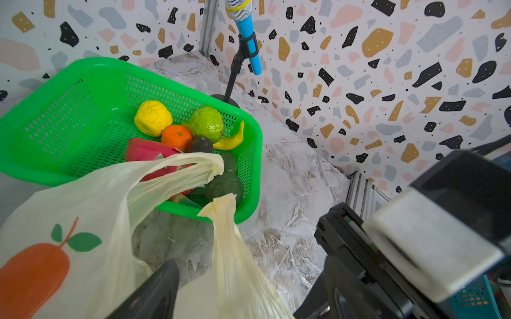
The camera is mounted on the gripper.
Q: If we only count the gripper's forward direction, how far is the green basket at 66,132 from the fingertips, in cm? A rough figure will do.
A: 25 cm.
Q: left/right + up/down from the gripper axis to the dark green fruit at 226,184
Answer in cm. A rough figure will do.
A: Left by 4 cm and down by 8 cm.
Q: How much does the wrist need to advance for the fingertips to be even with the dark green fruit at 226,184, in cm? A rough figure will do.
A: 21 cm.
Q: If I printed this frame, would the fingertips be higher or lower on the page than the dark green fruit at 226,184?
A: Lower.
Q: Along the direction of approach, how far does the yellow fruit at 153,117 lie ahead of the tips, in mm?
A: 315 mm.
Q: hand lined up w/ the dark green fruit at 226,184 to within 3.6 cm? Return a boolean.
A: False
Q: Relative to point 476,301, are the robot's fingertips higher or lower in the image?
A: Higher.
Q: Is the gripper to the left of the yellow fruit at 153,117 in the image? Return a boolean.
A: False
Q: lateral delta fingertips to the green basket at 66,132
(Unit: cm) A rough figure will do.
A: Left by 32 cm.
